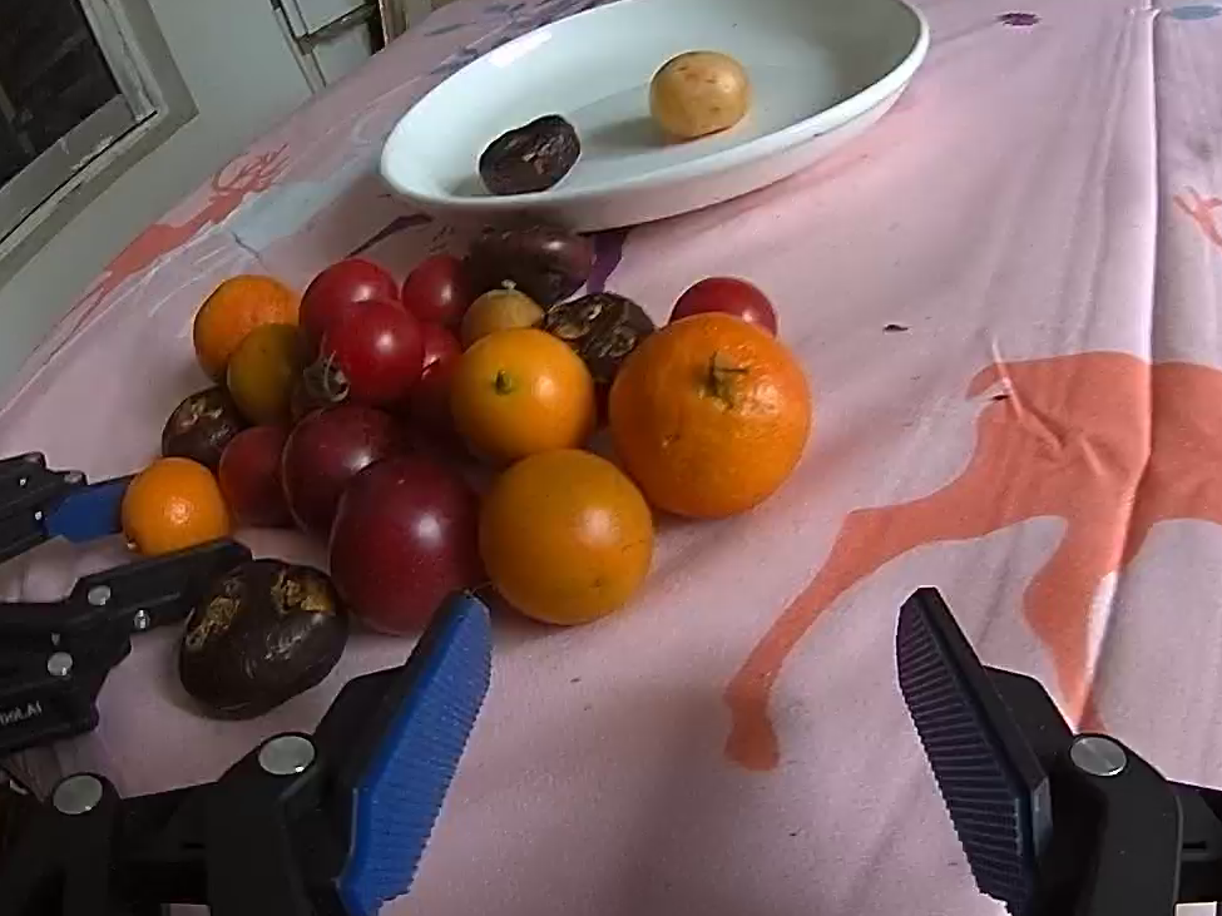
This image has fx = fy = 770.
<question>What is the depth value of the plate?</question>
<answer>The range from the camera to the plate is 35.7 cm.</answer>
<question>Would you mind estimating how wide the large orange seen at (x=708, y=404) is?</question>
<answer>The width of the large orange seen at (x=708, y=404) is 4.4 cm.</answer>
